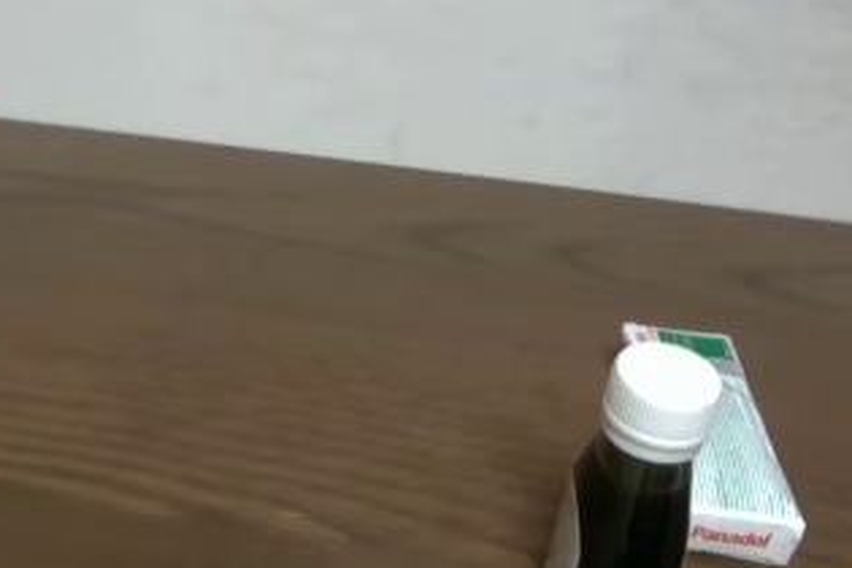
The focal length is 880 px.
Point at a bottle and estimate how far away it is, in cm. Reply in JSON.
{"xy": [618, 550], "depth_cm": 24.7}
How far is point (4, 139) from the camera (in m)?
0.607
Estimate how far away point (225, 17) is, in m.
0.579
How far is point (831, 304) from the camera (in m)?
0.510
